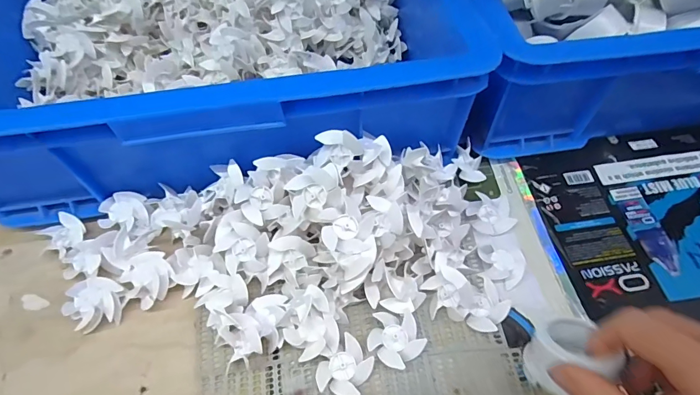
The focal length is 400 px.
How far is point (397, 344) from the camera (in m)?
0.281
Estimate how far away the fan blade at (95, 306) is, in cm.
30.3
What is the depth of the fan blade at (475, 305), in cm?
30.3
